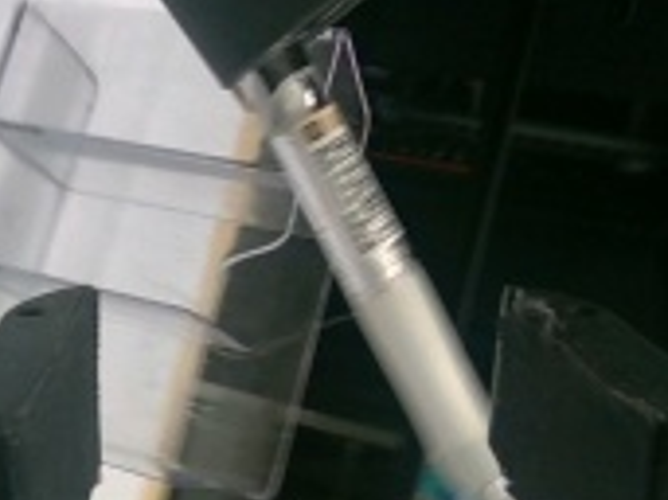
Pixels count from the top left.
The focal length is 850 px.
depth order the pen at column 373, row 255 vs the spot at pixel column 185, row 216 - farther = spot at pixel column 185, row 216
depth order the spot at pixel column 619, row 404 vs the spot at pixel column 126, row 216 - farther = spot at pixel column 126, row 216
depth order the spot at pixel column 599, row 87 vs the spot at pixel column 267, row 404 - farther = spot at pixel column 599, row 87
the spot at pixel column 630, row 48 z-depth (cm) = 219
